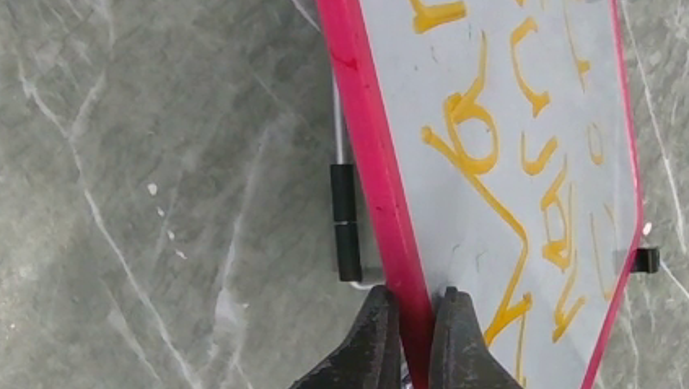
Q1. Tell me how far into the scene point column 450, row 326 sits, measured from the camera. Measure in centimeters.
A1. 11.8 cm

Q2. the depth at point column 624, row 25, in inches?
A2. 14.9 in

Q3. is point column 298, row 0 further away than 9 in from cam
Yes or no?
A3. yes

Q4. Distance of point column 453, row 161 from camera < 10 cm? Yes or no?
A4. no

